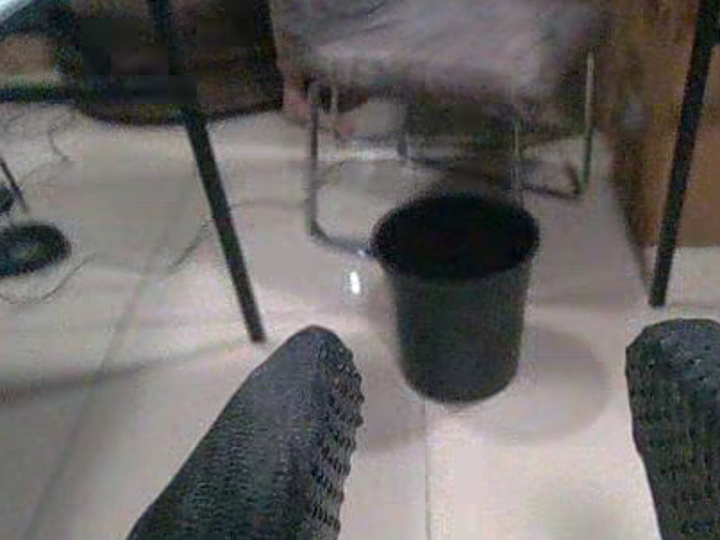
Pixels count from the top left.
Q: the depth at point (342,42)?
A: Looks like 48.7 inches.
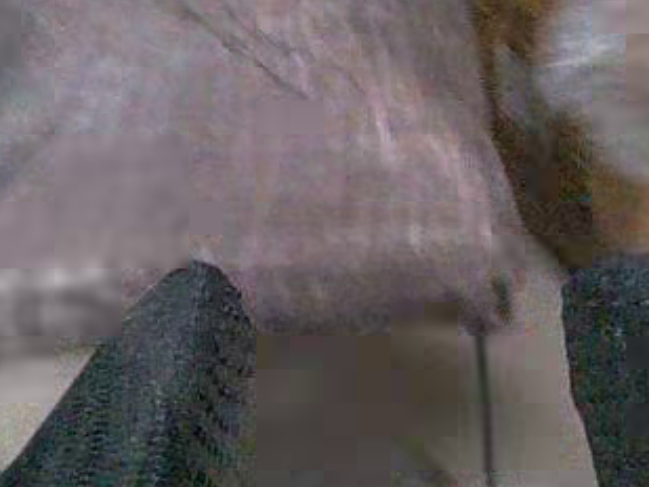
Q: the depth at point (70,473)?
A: Looks like 2.7 inches.
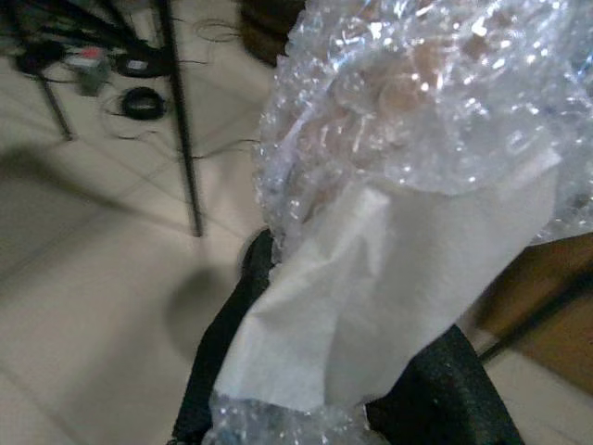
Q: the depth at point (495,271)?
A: Looks like 2.6 inches.
